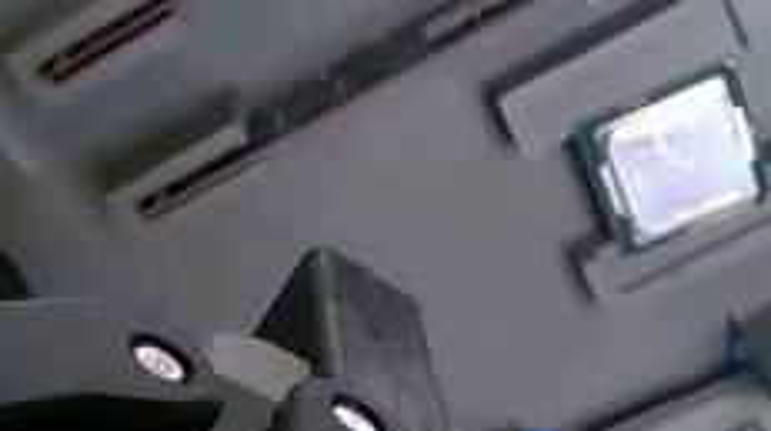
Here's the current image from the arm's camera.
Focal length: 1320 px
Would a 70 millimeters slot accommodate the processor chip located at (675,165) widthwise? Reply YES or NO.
YES
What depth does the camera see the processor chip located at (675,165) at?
Depth: 29.7 centimeters.
